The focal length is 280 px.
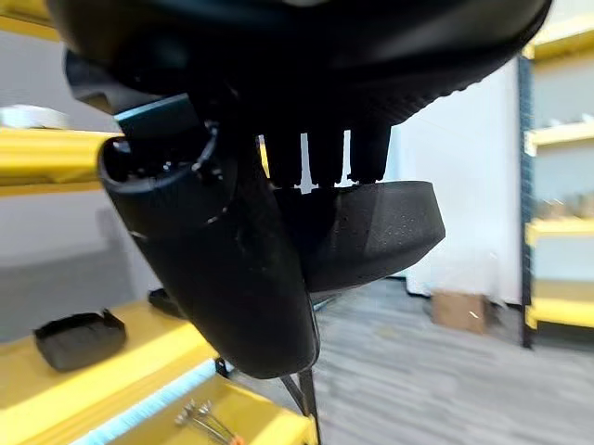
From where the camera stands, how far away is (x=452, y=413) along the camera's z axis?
40.78 inches

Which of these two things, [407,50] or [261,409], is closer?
[407,50]

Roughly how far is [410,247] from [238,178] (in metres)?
0.06

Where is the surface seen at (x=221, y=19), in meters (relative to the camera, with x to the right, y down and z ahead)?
(-0.011, -0.032, 0.043)

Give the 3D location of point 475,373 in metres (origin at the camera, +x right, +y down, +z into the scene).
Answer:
(0.779, 0.615, 1.220)

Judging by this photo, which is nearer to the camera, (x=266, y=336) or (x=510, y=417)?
(x=266, y=336)

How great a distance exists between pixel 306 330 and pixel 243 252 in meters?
0.03

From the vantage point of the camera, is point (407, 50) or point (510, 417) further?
point (510, 417)

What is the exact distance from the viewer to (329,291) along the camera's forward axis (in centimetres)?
9.2

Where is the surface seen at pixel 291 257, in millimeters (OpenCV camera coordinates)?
(-1, 7, 76)

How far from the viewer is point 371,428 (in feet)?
3.42

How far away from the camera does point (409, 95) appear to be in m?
0.06

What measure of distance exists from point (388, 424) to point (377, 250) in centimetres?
123.4

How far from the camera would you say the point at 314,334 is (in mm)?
88

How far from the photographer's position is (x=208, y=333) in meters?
0.08

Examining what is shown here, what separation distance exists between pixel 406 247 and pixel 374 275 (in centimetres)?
1.5

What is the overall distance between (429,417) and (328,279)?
126.4 centimetres

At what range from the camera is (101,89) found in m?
0.05

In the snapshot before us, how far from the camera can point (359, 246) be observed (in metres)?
0.09

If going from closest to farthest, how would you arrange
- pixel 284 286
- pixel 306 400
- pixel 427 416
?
1. pixel 284 286
2. pixel 306 400
3. pixel 427 416

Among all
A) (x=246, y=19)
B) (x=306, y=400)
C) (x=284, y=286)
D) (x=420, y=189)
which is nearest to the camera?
(x=246, y=19)

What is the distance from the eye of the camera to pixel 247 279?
0.07m

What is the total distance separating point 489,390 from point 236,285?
144.2 centimetres
